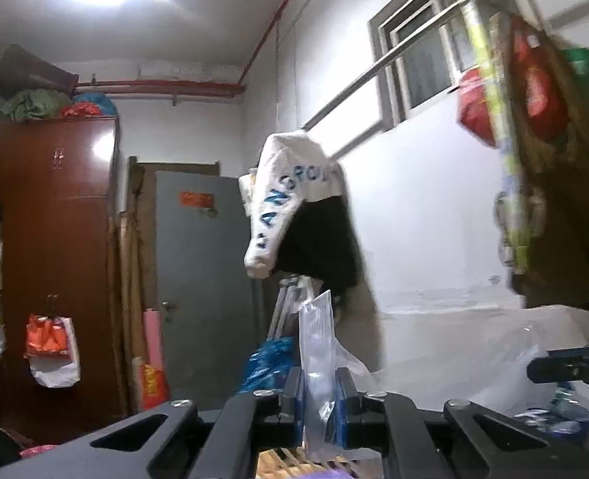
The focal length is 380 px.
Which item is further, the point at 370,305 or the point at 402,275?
the point at 370,305

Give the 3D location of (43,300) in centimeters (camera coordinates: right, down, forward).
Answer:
(-158.1, 32.2, 195.4)

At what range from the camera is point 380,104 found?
139.2 centimetres

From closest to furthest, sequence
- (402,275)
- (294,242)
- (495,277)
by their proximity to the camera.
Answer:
(495,277), (402,275), (294,242)

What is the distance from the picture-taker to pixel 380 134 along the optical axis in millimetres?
1405

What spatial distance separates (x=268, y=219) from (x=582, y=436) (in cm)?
117.3

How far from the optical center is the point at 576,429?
1.722 ft

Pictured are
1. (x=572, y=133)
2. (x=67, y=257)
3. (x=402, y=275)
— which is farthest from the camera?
(x=67, y=257)

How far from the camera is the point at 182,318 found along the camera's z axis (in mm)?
2595

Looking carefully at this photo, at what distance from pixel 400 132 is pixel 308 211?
1.555ft

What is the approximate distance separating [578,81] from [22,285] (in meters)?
2.733

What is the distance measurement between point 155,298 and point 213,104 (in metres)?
1.769

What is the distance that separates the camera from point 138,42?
8.496 ft

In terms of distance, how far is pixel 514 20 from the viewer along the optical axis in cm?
67.0

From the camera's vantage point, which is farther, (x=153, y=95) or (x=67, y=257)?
(x=153, y=95)

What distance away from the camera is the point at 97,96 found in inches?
97.82

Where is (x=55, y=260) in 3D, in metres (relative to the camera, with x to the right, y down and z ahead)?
(-1.505, 0.080, 2.028)

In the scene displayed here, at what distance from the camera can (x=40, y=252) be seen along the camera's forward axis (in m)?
1.993

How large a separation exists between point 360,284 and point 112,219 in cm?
180.7

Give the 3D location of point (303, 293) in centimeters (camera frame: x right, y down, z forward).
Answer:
(4.0, 24.0, 165.8)

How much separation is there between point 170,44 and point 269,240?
2.318 meters

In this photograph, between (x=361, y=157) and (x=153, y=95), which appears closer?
(x=361, y=157)

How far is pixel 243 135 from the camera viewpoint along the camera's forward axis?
313.8 centimetres
